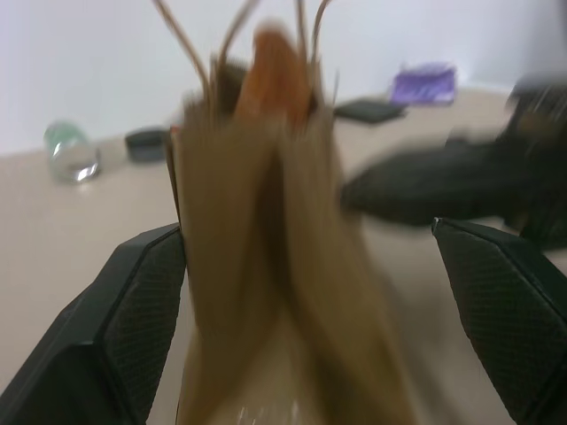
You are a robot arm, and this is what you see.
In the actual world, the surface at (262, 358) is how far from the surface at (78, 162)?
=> The distance is about 16.7 inches.
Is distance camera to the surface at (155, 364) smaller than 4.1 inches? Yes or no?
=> Yes
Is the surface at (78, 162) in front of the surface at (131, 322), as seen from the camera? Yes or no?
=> No
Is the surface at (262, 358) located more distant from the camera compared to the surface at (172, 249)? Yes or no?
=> Yes
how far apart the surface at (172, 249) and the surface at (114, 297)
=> Around 0.9 inches.
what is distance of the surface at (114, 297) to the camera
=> That's 2.5 inches.
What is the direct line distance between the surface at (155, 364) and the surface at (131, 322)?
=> Roughly 0.6 inches in a straight line.
